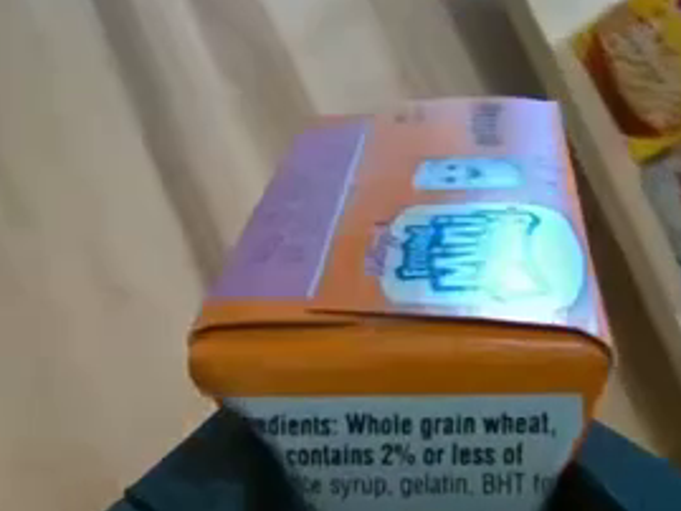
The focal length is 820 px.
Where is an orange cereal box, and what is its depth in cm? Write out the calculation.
Pixel: (408, 312)
Endpoints: (249, 421), (588, 421)
Size in the image = 588 - 249 = 339 px
Physical size ~ 3.4 cm
Depth = focal length * physical size / size in the image = 820 * 3.4 / 339 = 8.2 cm
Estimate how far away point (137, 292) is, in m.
0.265
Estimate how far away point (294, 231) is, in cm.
9.6
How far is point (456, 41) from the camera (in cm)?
43.2
